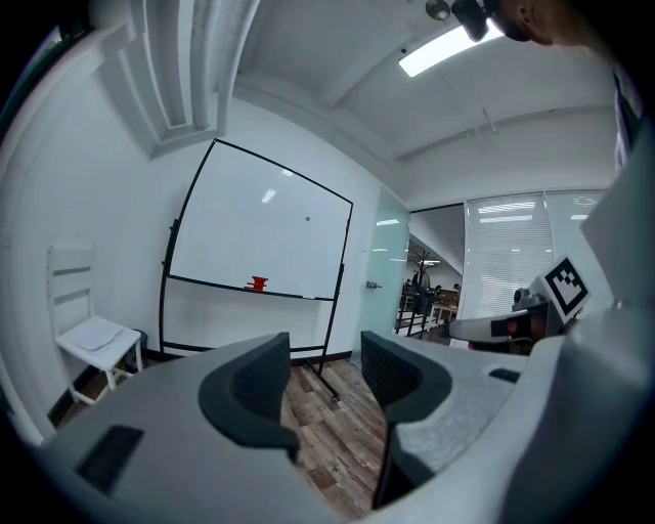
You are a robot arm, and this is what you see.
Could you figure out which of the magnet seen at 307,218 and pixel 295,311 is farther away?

My answer is pixel 295,311.

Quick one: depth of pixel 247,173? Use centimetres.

87.6 cm from the camera.

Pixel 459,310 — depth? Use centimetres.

It's about 158.4 cm away.

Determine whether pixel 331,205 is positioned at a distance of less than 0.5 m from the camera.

No.

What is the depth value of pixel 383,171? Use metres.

Roughly 2.398 m from the viewpoint.

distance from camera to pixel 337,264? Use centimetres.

Maybe 131.0 cm.

